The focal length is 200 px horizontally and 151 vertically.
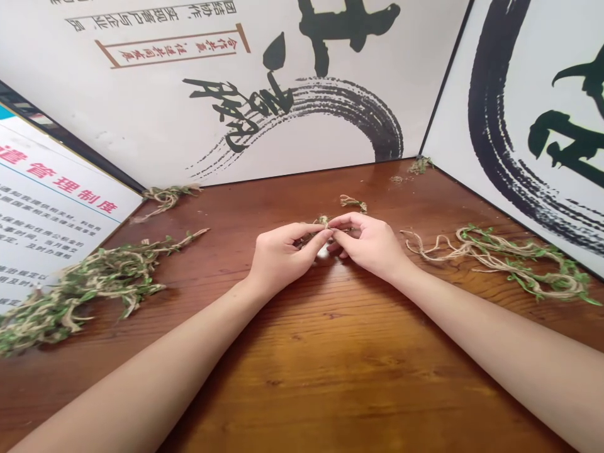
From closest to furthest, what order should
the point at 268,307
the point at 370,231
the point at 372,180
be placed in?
1. the point at 370,231
2. the point at 268,307
3. the point at 372,180

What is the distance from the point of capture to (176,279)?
346mm

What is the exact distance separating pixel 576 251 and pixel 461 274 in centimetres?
15.7

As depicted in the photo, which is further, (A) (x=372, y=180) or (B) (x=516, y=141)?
(A) (x=372, y=180)

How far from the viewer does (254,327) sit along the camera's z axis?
0.257m

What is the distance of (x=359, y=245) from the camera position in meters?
0.239

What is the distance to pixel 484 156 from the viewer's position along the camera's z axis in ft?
0.990

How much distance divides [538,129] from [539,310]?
305mm

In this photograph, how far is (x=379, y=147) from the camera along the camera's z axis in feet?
1.482

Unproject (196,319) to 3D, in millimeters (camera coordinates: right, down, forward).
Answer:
(-107, 129, 226)

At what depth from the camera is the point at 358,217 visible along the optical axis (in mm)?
264

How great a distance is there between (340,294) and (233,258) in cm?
18.9

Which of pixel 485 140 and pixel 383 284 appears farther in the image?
pixel 485 140

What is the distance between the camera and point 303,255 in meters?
0.248

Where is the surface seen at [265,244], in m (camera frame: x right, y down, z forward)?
(-0.040, 0.027, 0.238)

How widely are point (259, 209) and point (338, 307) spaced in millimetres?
293

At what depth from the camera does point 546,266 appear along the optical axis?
0.230 meters

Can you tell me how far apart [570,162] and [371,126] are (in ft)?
1.092

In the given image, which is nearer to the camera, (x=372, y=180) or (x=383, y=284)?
(x=383, y=284)

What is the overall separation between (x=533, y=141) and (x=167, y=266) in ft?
1.997

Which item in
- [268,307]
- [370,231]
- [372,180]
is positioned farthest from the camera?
[372,180]

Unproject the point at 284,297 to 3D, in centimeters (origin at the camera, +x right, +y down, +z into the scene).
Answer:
(-2.2, 12.9, 27.9)

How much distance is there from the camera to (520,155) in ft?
0.809
